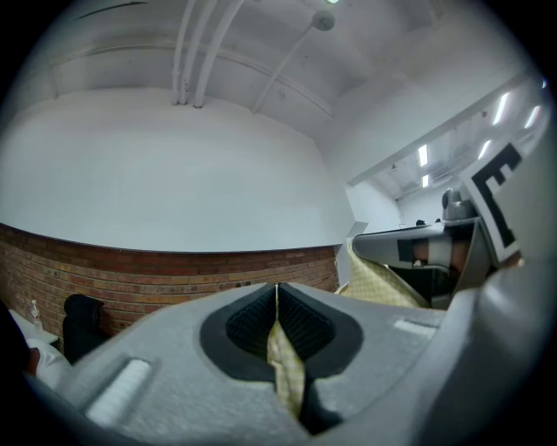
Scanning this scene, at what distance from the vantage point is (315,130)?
1.77 metres

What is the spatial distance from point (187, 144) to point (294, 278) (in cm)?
142.1

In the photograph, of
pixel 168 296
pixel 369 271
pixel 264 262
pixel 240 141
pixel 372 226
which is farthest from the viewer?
pixel 372 226

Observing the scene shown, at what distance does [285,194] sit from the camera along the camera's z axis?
117.4 cm

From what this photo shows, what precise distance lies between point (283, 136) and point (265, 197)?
1.00 m

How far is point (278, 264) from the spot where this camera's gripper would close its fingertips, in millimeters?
1002

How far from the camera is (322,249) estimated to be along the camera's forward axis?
4.583 ft

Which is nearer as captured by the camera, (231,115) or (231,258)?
(231,258)

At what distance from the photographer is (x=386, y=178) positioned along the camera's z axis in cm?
312.7

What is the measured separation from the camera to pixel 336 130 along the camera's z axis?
5.186 ft

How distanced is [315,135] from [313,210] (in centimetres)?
141.0

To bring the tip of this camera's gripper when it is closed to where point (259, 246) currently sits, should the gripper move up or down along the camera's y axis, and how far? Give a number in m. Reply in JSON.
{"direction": "down", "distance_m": 0.134}

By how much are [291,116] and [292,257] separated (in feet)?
5.96

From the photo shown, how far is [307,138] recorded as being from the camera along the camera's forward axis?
1.85 meters

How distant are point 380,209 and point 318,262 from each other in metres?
2.56

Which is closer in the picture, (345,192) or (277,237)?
(277,237)

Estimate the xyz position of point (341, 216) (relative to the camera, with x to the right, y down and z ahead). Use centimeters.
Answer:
(73.2, -4.1, 143.9)

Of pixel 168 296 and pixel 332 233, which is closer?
pixel 168 296

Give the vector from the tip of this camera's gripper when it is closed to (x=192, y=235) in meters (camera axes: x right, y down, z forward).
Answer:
(-0.508, 0.038, 0.569)

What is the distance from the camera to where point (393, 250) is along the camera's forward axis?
90 mm

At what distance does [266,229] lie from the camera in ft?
3.15

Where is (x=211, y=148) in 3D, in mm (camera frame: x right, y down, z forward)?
(-539, -577, 913)

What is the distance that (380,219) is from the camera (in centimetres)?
246.1

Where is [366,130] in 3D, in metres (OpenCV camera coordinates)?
(1.073, -1.097, 1.231)

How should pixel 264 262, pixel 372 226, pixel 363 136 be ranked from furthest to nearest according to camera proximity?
pixel 372 226
pixel 363 136
pixel 264 262

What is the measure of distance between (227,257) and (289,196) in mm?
742

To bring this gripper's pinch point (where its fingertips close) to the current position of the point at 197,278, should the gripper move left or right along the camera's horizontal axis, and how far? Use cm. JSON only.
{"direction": "left", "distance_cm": 53.2}
